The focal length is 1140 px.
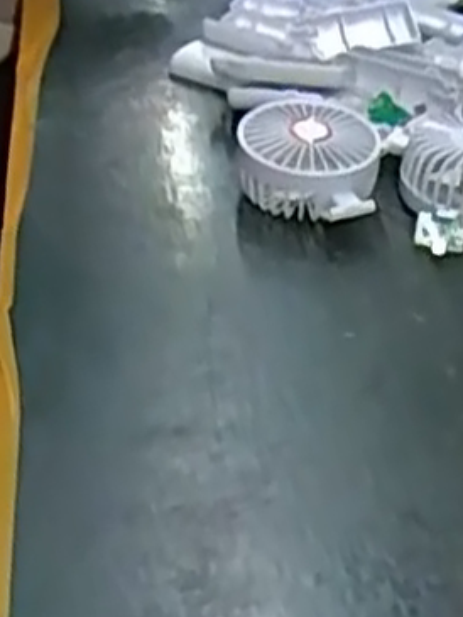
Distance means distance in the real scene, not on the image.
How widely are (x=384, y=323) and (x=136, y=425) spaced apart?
0.156 metres

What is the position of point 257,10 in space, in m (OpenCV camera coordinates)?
(0.021, -0.237, 0.914)

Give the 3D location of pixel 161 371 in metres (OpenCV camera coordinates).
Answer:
(-0.035, 0.031, 0.577)

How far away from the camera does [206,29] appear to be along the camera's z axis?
2.816 feet

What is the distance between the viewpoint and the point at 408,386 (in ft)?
1.897

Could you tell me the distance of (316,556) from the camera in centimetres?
49.0

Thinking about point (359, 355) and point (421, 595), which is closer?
point (421, 595)

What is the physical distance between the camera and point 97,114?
81.9 centimetres

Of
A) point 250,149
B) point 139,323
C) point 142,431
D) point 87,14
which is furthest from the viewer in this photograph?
point 87,14

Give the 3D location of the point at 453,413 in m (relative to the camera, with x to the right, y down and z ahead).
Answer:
(0.110, 0.052, 0.561)

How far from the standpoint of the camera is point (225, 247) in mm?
693

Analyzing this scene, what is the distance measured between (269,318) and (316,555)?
168 millimetres

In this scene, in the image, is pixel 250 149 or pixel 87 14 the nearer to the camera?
pixel 250 149

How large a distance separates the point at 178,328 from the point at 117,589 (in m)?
0.176

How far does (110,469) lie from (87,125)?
336mm

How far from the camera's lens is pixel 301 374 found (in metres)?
0.580

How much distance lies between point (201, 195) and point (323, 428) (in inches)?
8.81

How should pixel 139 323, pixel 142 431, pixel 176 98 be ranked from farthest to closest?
pixel 176 98 → pixel 139 323 → pixel 142 431

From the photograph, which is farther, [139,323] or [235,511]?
[139,323]

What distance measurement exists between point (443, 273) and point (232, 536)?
9.80 inches

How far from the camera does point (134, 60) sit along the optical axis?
0.871 meters

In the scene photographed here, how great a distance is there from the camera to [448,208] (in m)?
0.678

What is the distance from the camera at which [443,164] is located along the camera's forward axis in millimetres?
696
